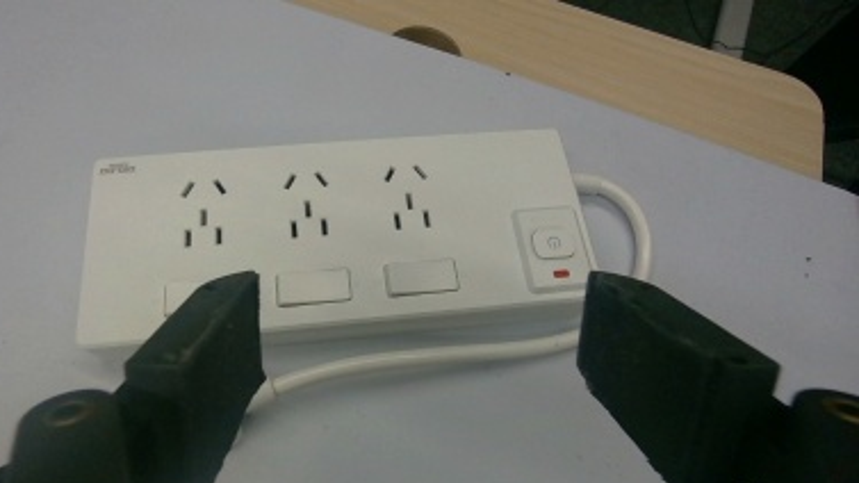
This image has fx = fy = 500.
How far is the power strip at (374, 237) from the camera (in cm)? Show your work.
Physical span ≈ 20.9 cm
Endpoints: (86, 258), (584, 223)
Apparent span = √((584 − 86)² + (258 − 223)²) = 499 px
Depth = focal length × physical span ÷ apparent span = 500 × 20.9 ÷ 499 = 20.9 cm
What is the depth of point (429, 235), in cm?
21.0
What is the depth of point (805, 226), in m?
0.25
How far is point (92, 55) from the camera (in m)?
0.27
